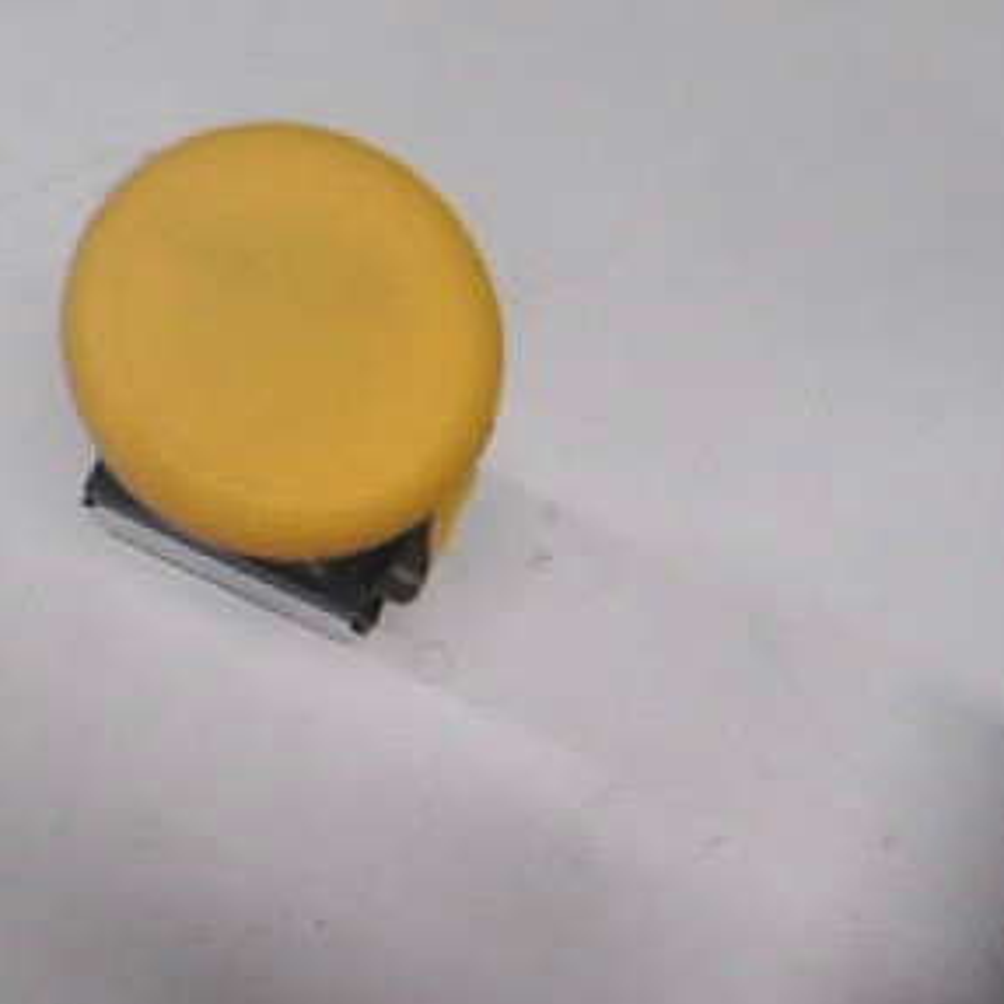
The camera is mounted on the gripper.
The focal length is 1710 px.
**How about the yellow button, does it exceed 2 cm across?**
Yes.

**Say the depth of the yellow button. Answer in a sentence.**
Along the camera's viewing axis, the yellow button is 15.2 cm out.

